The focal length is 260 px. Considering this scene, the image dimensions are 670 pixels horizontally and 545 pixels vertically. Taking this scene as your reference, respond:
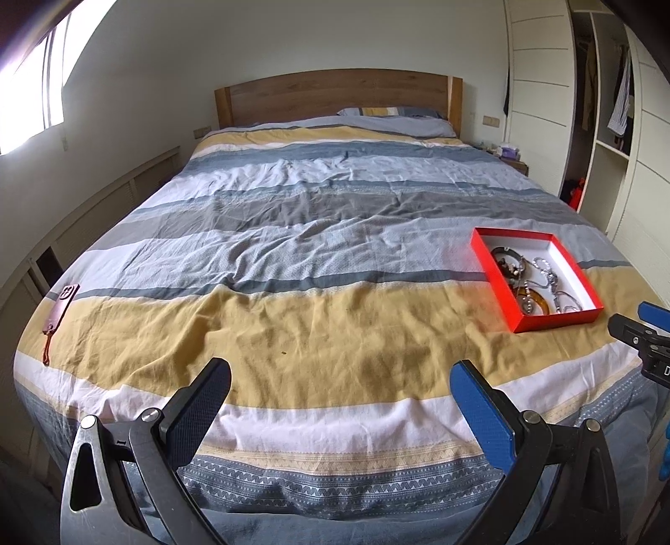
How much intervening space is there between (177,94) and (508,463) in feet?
8.003

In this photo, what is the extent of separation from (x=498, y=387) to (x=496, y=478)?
103 mm

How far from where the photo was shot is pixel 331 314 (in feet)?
1.051

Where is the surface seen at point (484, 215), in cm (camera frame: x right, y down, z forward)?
(33.3, -16.2, 51.9)

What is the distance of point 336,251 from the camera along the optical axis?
422mm

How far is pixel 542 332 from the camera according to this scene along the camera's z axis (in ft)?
0.886

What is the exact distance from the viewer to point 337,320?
31.1cm

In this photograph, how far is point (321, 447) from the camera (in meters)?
0.188

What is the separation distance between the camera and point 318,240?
0.453 m

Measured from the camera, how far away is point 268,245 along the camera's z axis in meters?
0.444

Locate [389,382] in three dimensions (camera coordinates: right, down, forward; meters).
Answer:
(0.049, 0.097, 0.243)

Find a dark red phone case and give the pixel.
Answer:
(61, 304)

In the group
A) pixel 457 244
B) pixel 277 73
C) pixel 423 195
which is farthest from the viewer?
pixel 277 73

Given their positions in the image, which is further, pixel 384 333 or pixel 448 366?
pixel 384 333

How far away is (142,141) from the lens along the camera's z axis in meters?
1.203

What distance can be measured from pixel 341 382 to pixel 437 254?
0.281 m

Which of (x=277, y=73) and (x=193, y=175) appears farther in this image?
(x=277, y=73)

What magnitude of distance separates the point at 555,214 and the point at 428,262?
0.570 meters
